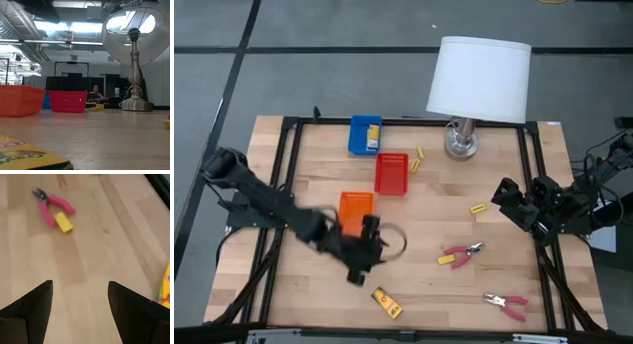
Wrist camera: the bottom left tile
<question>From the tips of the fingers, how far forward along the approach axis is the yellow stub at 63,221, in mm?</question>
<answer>232</answer>
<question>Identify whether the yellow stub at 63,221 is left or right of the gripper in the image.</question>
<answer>left</answer>
